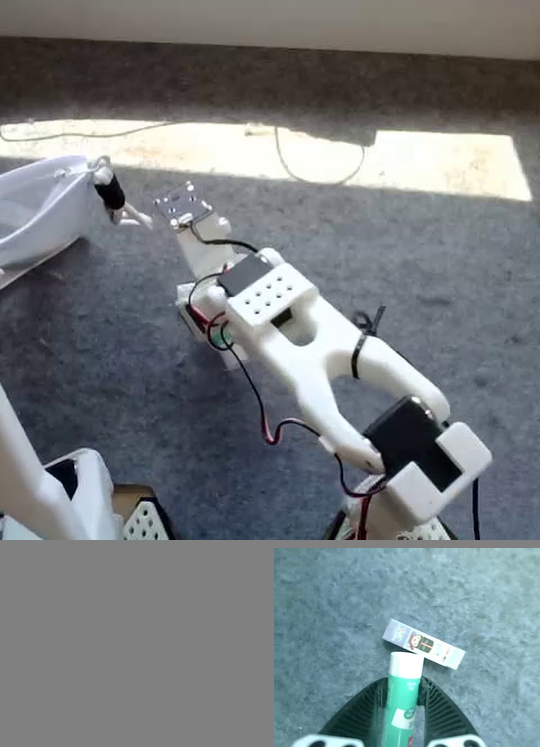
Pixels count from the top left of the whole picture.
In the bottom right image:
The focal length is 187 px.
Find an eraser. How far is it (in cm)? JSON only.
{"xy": [423, 647], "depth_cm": 13.6}
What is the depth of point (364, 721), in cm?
8.7
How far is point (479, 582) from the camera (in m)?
0.146
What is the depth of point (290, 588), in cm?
15.2
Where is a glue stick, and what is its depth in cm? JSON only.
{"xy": [401, 714], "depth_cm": 11.0}
